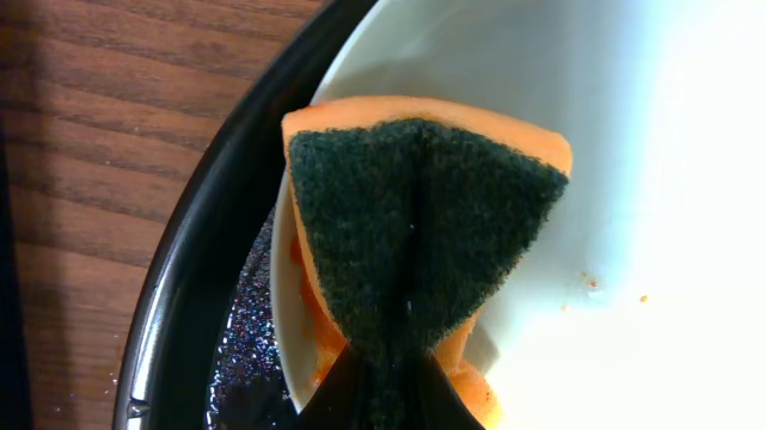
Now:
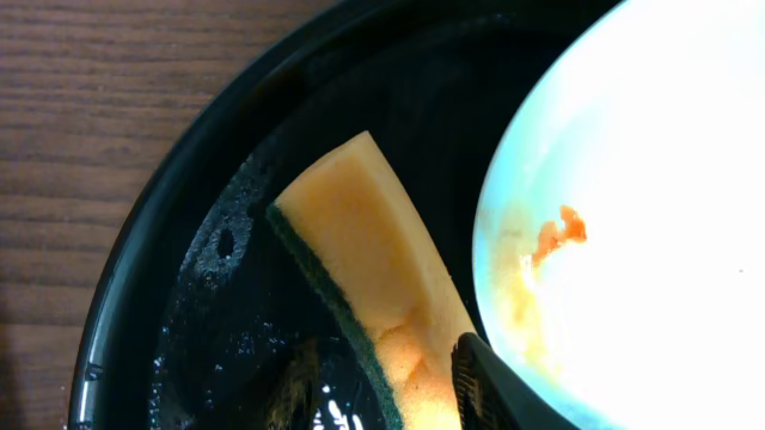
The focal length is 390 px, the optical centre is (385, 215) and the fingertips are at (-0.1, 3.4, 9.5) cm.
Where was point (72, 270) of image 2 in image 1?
[137, 197]
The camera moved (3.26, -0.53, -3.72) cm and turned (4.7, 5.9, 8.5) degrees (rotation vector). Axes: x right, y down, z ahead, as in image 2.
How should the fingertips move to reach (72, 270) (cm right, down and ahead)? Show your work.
Same point in image 1: (137, 197)
Lens distortion: small
Without the rotation = (137, 197) rotated by (-4.7, -5.9, -8.5) degrees = (78, 272)
Shift in x = 78 − 72 = 6 px, too small to triangulate
Depth by eye ≈ 14.0 cm
Right of the camera ≈ -11.4 cm
Down from the camera ≈ 2.0 cm
From the fingertips = (right, down, depth) − fingertips = (-11.4, 2.0, 14.0) − (-0.1, 3.4, 9.5) = (-11.3, -1.4, 4.5) cm
Between the fingers? no
